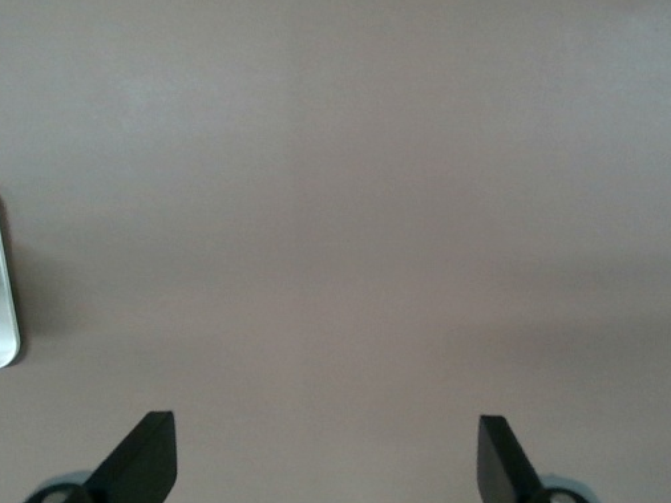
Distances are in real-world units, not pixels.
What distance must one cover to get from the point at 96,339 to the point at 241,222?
0.225m

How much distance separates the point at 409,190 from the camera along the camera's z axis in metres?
0.555

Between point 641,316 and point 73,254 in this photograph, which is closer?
point 641,316

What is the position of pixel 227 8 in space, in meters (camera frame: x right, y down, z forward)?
(-0.112, -0.254, 0.537)

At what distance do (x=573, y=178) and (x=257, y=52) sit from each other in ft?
1.193

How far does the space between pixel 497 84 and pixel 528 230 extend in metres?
0.160

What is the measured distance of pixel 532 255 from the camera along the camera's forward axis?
556mm

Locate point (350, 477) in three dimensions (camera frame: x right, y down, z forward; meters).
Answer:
(0.018, 0.272, 0.623)

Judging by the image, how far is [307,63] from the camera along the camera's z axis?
540 mm

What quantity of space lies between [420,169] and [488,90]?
108 millimetres

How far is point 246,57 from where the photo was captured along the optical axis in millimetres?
545

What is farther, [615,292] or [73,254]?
[73,254]

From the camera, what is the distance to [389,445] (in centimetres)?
61.1

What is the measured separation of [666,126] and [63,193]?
0.662 meters

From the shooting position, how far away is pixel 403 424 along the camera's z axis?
0.605 m

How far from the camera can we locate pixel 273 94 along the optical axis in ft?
1.803

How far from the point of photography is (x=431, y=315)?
1.896ft

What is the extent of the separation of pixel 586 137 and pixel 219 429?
0.534m

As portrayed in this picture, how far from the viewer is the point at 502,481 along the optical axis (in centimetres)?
11.8

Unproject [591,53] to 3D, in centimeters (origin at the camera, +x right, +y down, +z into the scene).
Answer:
(26.7, -20.6, 51.3)

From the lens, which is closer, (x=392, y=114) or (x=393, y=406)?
(x=392, y=114)
